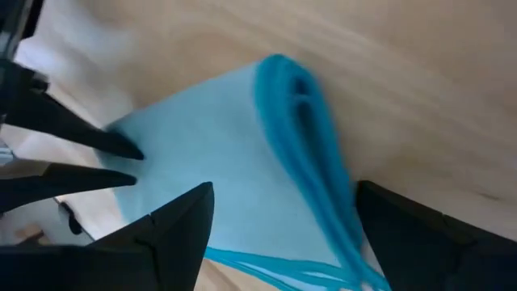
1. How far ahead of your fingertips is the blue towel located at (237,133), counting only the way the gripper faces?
Roughly 2.0 cm.
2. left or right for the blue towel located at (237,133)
The blue towel located at (237,133)? left.
